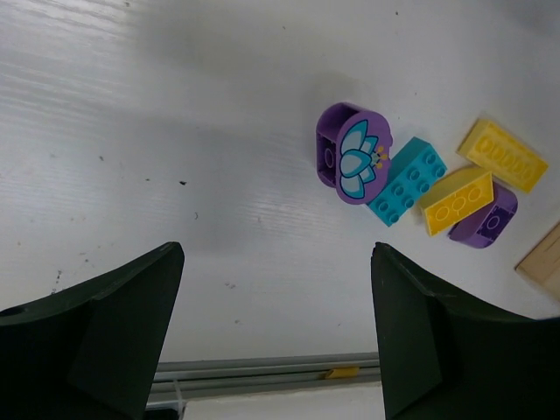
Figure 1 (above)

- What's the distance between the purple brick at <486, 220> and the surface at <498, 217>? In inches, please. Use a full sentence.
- Taking depth into account, the purple brick at <486, 220> and the surface at <498, 217> are 0.6 inches apart.
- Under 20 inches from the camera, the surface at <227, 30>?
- yes
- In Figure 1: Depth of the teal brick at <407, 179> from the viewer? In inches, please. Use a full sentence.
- The distance from the camera to the teal brick at <407, 179> is 10.0 inches.
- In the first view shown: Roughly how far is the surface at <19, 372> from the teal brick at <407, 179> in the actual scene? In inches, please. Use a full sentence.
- The straight-line distance between the surface at <19, 372> and the teal brick at <407, 179> is 9.6 inches.
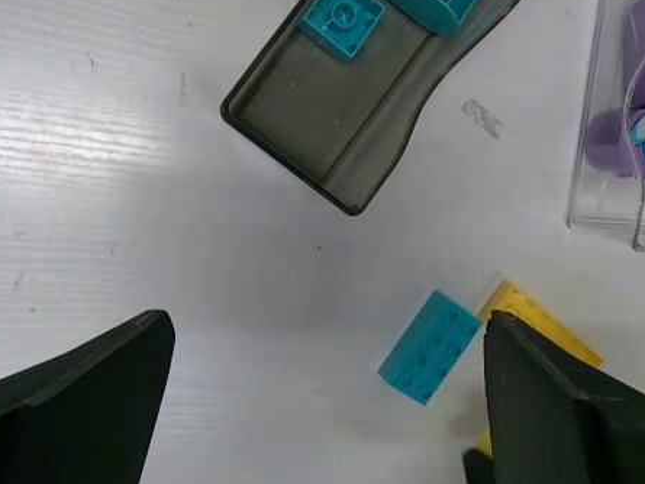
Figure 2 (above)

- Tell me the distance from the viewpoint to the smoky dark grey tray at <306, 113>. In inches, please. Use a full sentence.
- In this image, the depth of the smoky dark grey tray at <306, 113> is roughly 12.5 inches.
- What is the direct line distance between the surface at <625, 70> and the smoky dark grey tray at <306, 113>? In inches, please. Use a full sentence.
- A string stretched from the surface at <625, 70> to the smoky dark grey tray at <306, 113> would measure 8.1 inches.
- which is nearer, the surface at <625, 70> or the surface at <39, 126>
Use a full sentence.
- Of the surface at <625, 70> and the surface at <39, 126>, the shallower in depth is the surface at <39, 126>.
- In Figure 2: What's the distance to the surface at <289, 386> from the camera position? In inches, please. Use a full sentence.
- Relative to the camera, the surface at <289, 386> sits at a depth of 13.5 inches.
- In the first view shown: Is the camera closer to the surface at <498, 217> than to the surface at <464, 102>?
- no
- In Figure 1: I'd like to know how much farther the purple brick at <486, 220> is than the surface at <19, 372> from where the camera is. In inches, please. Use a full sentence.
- The distance from the camera to the purple brick at <486, 220> minus the distance to the surface at <19, 372> comes out to 9.2 inches.
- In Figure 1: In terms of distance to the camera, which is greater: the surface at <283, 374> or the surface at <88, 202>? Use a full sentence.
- Between the surface at <88, 202> and the surface at <283, 374>, the one that lies farther from the camera is the surface at <283, 374>.
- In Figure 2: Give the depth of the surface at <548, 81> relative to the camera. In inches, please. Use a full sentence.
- Looking through the camera, the surface at <548, 81> is about 13.8 inches away.
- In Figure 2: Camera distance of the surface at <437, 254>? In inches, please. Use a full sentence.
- From the lens, the surface at <437, 254> is about 13.8 inches away.
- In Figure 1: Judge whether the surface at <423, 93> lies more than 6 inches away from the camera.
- yes
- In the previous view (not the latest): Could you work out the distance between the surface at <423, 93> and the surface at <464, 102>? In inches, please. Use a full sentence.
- The surface at <423, 93> and the surface at <464, 102> are 1.6 inches apart.
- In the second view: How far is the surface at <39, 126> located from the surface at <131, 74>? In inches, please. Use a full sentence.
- distance from the surface at <39, 126> to the surface at <131, 74> is roughly 2.1 inches
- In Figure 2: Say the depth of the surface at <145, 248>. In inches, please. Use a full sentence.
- The estimated depth of the surface at <145, 248> from the camera is 12.2 inches.
